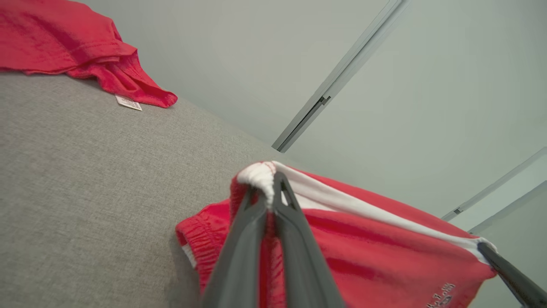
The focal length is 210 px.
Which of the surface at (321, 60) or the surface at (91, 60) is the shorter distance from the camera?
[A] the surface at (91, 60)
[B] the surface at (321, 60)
[A] the surface at (91, 60)

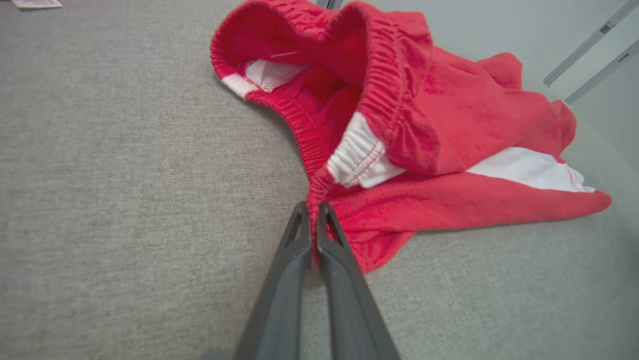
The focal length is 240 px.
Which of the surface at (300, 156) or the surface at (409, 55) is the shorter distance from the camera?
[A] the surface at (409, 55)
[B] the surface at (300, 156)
[A] the surface at (409, 55)

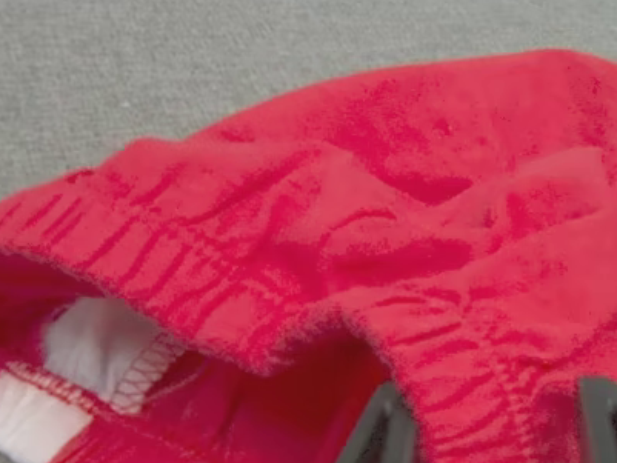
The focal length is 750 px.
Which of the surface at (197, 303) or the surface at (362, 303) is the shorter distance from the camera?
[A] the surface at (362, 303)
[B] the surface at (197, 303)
[A] the surface at (362, 303)

